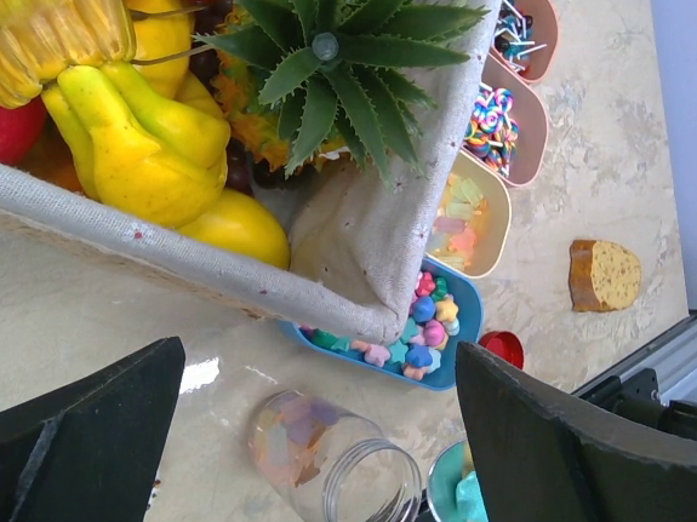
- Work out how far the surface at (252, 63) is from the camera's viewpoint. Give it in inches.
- Approximately 7.2 in
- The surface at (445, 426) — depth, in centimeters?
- Approximately 45.9 cm
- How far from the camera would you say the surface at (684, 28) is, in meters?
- Approximately 0.678 m
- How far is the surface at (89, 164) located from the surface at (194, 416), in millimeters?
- Approximately 215 mm
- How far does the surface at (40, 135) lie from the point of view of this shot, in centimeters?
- Approximately 22.0 cm
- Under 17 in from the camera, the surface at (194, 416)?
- Yes
